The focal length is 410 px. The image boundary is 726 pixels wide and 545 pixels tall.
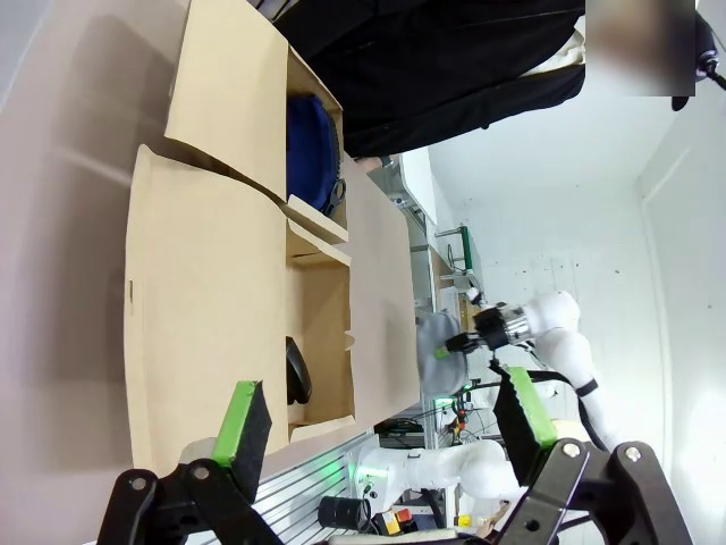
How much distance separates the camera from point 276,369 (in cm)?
38.5

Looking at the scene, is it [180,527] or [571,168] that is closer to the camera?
[180,527]

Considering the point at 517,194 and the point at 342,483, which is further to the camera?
the point at 517,194

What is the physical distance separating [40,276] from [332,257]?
14.86 inches

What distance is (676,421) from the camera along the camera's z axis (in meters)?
2.408

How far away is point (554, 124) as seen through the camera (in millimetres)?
2578

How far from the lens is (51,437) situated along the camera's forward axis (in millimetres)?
229

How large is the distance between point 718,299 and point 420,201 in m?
2.270

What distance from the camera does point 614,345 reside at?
2.897 m

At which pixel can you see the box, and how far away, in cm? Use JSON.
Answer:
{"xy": [217, 285], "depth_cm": 32.2}

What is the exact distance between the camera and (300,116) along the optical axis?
0.600 meters

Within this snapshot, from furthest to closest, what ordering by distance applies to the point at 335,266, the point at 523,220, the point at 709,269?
the point at 523,220
the point at 709,269
the point at 335,266

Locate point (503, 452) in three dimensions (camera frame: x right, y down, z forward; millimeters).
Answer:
(351, 435, 928)

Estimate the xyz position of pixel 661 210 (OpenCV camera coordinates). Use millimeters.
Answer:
(2468, -561, 2738)

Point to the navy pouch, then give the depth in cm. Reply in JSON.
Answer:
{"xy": [312, 149], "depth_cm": 59.8}

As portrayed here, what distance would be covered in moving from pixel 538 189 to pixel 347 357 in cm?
326.2

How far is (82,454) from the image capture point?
0.825 feet

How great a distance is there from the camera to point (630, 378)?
2.777 meters

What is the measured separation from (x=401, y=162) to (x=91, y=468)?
136.3 centimetres
